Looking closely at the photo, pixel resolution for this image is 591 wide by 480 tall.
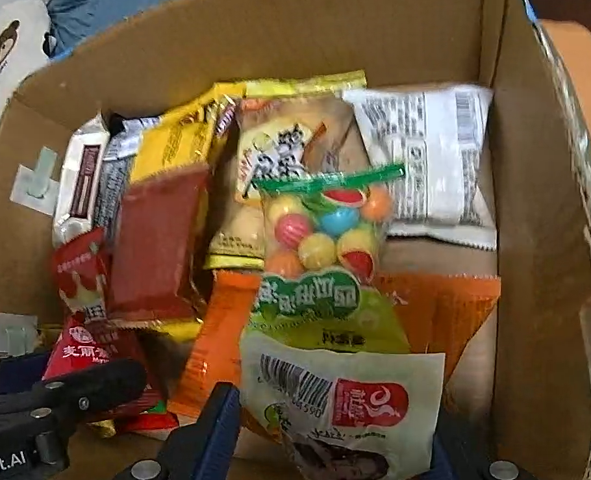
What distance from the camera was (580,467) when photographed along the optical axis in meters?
0.074

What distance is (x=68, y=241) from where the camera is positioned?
23.3 centimetres

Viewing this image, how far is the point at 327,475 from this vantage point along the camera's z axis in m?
0.096

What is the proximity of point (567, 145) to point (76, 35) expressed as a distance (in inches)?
52.12

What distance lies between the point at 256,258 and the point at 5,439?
14.7 cm

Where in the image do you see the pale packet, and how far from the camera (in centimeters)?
(351, 414), 8.9 centimeters

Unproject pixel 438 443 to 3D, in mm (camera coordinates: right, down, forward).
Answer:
(33, 46, 79)

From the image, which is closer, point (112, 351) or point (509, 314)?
point (509, 314)

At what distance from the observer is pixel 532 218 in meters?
0.131

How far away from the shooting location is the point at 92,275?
0.707ft

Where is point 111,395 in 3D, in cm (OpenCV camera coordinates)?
(-7.8, 6.3, 14.7)

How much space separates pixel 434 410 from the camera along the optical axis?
0.083m

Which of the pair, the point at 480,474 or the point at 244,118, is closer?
the point at 480,474

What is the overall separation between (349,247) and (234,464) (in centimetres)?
13.5

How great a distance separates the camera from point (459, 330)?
0.153 m

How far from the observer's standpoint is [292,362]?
102mm

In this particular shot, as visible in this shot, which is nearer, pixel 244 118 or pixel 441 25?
pixel 441 25

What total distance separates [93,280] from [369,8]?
0.209 metres
